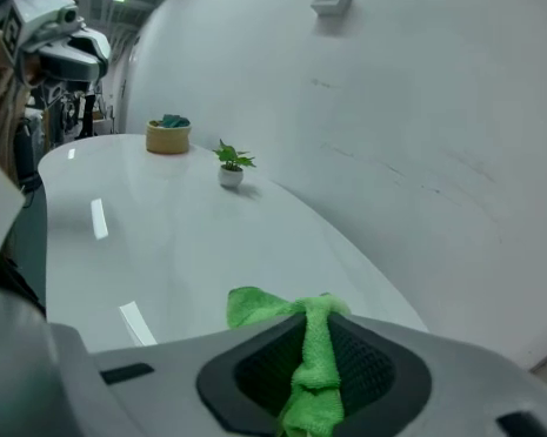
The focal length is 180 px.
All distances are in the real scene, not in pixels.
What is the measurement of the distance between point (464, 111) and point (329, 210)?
39.7 centimetres

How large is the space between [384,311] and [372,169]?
30.6 cm

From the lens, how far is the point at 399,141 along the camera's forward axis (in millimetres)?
305

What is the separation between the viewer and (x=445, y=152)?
0.801 feet

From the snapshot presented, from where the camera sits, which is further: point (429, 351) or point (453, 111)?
point (453, 111)

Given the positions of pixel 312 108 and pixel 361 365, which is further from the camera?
pixel 312 108

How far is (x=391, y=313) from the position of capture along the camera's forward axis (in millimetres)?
208

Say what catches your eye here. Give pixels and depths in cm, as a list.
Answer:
- green cloth (311, 371): 7.5 cm
- tabletop (173, 247): 23.8 cm

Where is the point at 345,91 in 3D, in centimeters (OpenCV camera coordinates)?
(16.0, -32.0, 36.0)

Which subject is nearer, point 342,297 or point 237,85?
point 342,297

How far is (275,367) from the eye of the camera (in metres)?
0.066

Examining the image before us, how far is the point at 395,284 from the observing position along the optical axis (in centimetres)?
36.0

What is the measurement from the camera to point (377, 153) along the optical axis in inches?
13.53

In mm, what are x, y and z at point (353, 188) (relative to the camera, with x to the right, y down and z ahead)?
(192, -76, 398)

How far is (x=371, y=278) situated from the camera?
0.879 feet

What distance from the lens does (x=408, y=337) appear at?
0.165 feet

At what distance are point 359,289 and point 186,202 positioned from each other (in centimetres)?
34.8
